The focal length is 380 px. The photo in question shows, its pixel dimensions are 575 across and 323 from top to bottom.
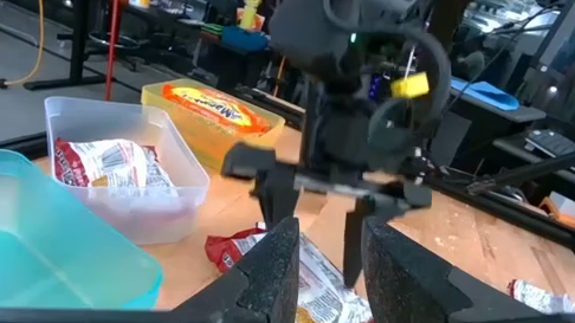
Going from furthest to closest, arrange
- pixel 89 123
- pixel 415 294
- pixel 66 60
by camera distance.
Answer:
pixel 66 60, pixel 89 123, pixel 415 294

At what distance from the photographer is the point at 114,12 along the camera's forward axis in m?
2.22

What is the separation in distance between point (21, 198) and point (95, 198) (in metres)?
0.06

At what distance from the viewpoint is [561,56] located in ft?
3.50

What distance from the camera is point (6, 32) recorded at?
3208mm

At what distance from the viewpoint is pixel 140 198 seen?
1.072ft

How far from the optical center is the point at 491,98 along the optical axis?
120.2cm

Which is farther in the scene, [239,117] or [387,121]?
[239,117]

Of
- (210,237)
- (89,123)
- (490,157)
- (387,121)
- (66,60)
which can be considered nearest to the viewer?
(387,121)

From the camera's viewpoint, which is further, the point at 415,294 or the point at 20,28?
the point at 20,28

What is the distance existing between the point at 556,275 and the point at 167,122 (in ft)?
2.01

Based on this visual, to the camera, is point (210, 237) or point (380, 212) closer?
point (380, 212)

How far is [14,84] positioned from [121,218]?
2694 mm

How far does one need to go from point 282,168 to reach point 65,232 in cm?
16.8

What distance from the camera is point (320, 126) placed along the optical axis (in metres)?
0.30

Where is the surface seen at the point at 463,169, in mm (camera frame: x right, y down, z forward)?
(551, 26, 1186)

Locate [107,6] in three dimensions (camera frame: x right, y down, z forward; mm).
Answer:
(-1038, -893, 2212)

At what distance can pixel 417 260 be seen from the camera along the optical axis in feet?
0.25

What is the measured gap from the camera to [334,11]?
0.879ft

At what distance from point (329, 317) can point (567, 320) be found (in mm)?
277

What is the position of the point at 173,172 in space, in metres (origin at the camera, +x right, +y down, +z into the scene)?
(-0.128, 0.012, 0.430)

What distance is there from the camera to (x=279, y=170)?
11.59 inches

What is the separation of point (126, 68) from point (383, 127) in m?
3.55
